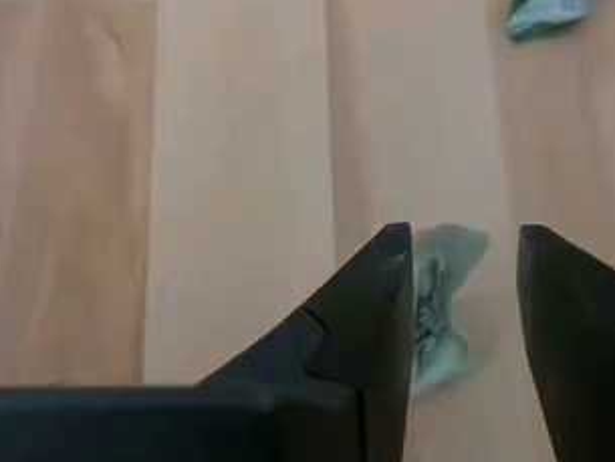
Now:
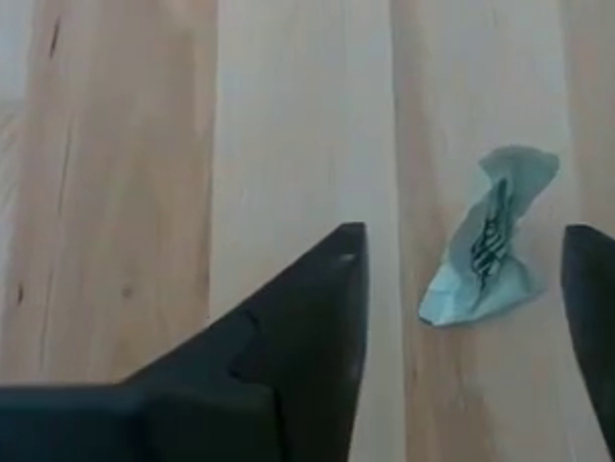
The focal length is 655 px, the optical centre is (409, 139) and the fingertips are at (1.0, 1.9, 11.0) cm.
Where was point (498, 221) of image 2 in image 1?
[432, 298]
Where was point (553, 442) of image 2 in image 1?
out of view
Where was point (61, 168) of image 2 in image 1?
out of view
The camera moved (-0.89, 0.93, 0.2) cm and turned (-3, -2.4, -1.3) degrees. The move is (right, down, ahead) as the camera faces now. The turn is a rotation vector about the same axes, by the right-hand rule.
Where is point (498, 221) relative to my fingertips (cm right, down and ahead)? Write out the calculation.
In image 1: (432, 298)
Lens distortion: small
With the camera's turn undone = (432, 298) rotated by (3, 2.4, 1.3) degrees = (456, 263)
Shift in x = 456 - 498 = -42 px
Pixels from centre = 456 - 409 = 47 px
Depth = (focal length · move right - pixels from centre · move ahead) / shift = (655 · (-0.89) - 47 · 0.2) / (-42) = (-582.95 - 9.4) / (-42) = -592.35 / (-42) = 14.1 cm
Right of the camera = (x - centre x) · depth / focal length = (498 - 409) · 14.1 / 655 = 1.9 cm
Down from the camera = (y - centre y) · depth / focal length = (221 - 139) · 14.1 / 655 = 1.8 cm
Offset = (right, down, depth) - fingertips = (1.9, 1.8, 14.1) - (1.0, 1.9, 11.0) = (0.9, -0.1, 3.1) cm
If I closed now, would that point be between the fingertips? no
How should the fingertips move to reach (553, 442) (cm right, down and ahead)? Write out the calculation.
In image 1: out of view, so can't triangulate
Depth by eye ≈ 15.0 cm
Right of the camera = (x - centre x) · depth / focal length = (553 - 409) · 15.0 / 655 = 3.3 cm
Down from the camera = (y - centre y) · depth / focal length = (442 - 139) · 15.0 / 655 = 6.9 cm
Offset = (right, down, depth) - fingertips = (3.3, 6.9, 15.0) - (1.0, 1.9, 11.0) = (2.3, 5.0, 4.0) cm
If I closed now, would that point be between the fingertips? no
